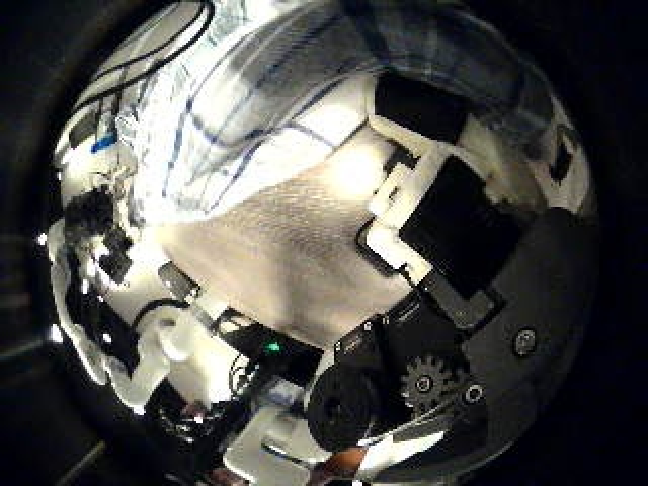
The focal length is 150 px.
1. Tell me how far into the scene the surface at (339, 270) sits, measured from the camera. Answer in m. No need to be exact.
0.12
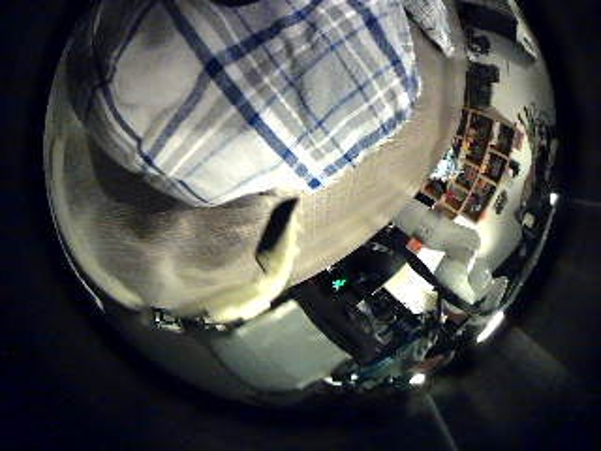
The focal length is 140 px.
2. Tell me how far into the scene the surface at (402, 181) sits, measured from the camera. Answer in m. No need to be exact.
0.16
